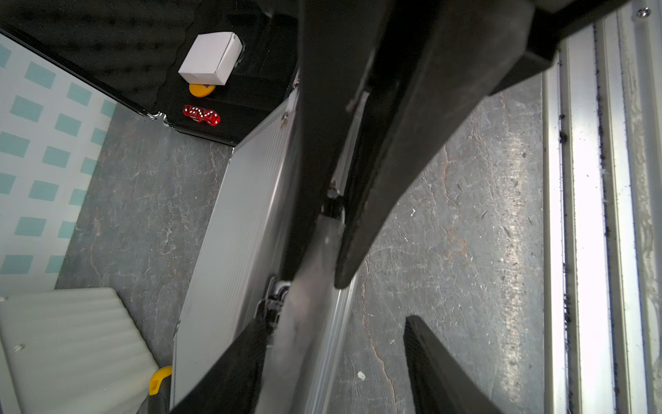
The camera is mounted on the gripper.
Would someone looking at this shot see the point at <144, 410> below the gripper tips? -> yes
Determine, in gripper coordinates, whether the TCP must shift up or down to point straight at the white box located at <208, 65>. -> up
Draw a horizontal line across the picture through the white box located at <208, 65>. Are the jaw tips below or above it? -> below
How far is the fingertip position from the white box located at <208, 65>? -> ~0.371 m
